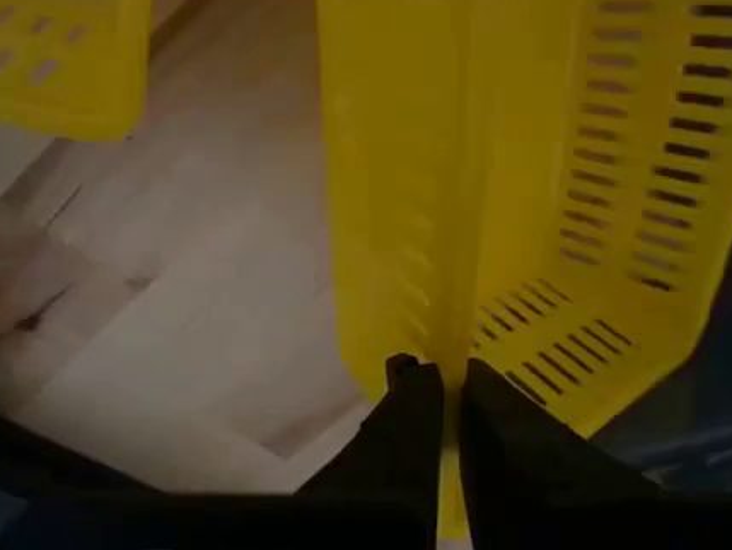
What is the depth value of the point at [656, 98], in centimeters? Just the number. 15.6
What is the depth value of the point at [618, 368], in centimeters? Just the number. 16.1
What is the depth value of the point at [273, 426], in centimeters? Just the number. 23.2
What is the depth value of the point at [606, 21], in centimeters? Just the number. 15.8
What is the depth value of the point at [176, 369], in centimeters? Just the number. 20.7
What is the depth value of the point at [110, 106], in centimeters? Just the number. 10.3
